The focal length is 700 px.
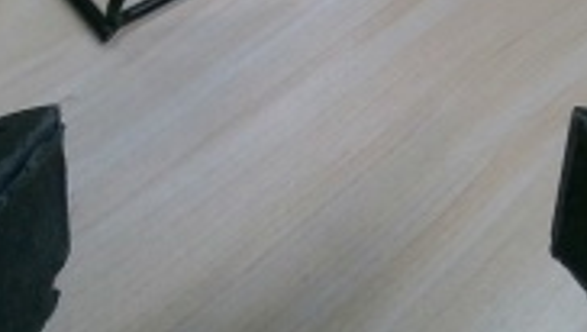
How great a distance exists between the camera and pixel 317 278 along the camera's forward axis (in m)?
0.153

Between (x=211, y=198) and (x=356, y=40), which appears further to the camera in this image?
(x=356, y=40)

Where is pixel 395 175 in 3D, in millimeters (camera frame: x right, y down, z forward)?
(24, 2, 168)

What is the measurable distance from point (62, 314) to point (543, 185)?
11.6 centimetres

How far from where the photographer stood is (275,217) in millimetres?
156

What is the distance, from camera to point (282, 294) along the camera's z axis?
0.149 metres

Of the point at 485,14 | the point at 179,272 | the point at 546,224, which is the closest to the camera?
the point at 179,272

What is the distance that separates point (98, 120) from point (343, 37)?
6.8 cm

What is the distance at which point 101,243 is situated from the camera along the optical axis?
0.474ft

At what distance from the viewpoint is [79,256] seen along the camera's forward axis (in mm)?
142

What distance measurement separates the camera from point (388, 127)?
0.173 meters

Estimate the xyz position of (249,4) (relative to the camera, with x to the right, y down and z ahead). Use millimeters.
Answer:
(-12, -42, 180)

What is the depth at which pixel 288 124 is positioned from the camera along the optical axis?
16.7cm

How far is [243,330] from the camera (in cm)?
14.4

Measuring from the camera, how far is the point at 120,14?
0.537 feet

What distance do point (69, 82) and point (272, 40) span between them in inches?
2.04

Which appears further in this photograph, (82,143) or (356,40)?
(356,40)

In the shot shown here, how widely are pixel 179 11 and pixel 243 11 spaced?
0.017 meters

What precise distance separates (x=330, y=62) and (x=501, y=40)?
0.169 feet

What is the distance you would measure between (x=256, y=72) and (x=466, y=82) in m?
0.056

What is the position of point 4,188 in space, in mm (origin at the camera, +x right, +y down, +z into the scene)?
(-31, 2, 75)

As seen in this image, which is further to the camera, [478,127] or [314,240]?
[478,127]

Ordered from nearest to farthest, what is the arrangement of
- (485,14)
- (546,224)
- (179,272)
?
(179,272) → (546,224) → (485,14)
